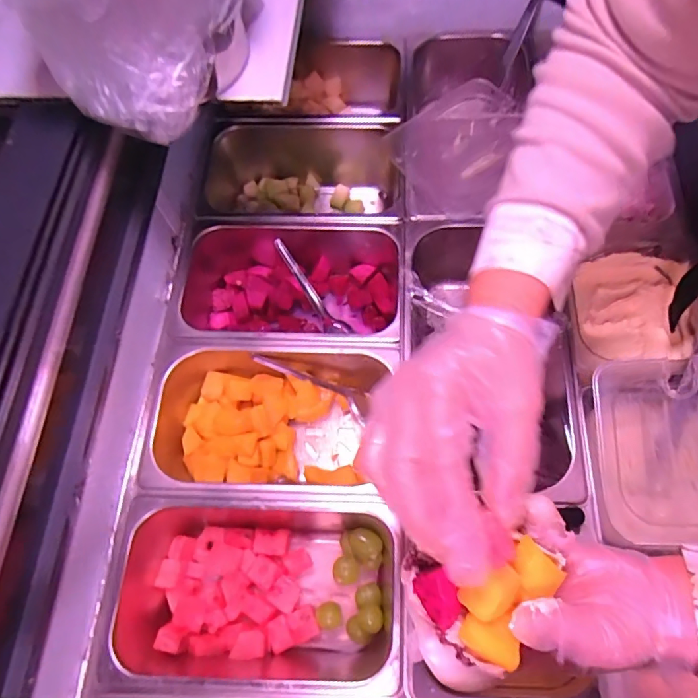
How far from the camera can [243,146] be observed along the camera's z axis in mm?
672

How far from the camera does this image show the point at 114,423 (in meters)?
0.490

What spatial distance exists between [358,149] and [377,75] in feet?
0.510

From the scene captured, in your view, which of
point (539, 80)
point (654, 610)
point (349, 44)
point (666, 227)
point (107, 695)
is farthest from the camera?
point (349, 44)

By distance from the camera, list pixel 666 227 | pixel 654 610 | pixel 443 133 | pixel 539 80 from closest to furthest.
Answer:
pixel 654 610, pixel 539 80, pixel 666 227, pixel 443 133

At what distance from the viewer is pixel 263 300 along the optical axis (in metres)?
0.603

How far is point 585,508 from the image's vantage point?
407 mm

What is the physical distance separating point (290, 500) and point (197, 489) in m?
0.091

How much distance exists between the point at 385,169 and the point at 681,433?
0.542 metres

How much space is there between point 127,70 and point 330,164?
1.298ft

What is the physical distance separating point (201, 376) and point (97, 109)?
271mm

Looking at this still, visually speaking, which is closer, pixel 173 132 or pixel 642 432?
pixel 173 132

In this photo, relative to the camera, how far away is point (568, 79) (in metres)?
0.309

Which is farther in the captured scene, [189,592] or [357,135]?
[357,135]

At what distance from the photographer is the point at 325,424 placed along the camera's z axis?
1.838 feet

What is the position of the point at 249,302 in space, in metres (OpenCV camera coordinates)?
(-0.123, -0.055, 0.604)

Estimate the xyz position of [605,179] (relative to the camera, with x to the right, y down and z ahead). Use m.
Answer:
(0.166, -0.107, 0.300)

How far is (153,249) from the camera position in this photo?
0.569 m

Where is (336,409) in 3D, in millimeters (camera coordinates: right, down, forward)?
(-14, 76, 567)

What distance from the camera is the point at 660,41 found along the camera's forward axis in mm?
270

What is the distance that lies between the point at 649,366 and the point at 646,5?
1.005ft

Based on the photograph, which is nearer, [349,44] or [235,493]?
[235,493]

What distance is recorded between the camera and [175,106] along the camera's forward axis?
390 mm
